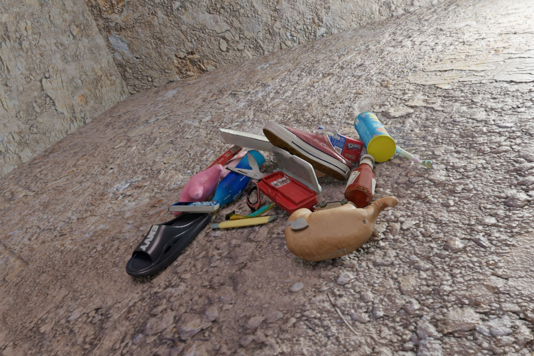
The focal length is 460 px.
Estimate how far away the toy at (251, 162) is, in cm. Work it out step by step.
Edge pixels: (228, 173), (253, 156)
Physical size across the line of sight ≈ 9.2 cm
Apparent size = √((253 - 228)² + (173 - 156)²) = 30 px
Depth = focal length · physical size / apparent size = 460 · 9.2 / 30 = 141.1 cm
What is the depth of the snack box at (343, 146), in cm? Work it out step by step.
Edge pixels: (327, 134), (364, 146)
Physical size across the line of sight ≈ 10.5 cm
Apparent size = √((364 - 327)² + (146 - 134)²) = 39 px
Depth = focal length · physical size / apparent size = 460 · 10.5 / 39 = 123.8 cm
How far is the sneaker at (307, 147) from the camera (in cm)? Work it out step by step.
Edge pixels: (267, 122), (351, 168)
Physical size across the line of sight ≈ 23.6 cm
Apparent size = √((351 - 267)² + (168 - 122)²) = 96 px
Depth = focal length · physical size / apparent size = 460 · 23.6 / 96 = 113.1 cm
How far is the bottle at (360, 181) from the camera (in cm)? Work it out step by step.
Edge pixels: (370, 155), (356, 207)
Physical size across the line of sight ≈ 12.3 cm
Apparent size = √((370 - 356)² + (207 - 155)²) = 54 px
Depth = focal length · physical size / apparent size = 460 · 12.3 / 54 = 104.8 cm
